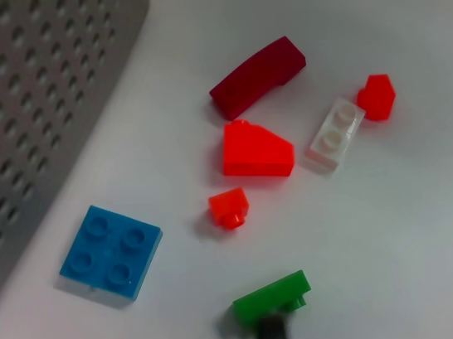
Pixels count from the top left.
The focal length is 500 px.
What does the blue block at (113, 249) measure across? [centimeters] 3cm.
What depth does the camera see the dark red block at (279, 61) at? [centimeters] 24cm.
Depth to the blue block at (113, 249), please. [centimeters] 21cm.
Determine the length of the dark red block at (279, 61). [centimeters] 5cm.
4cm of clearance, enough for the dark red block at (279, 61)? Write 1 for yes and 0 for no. 1
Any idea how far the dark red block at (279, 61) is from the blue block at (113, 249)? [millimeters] 116mm.
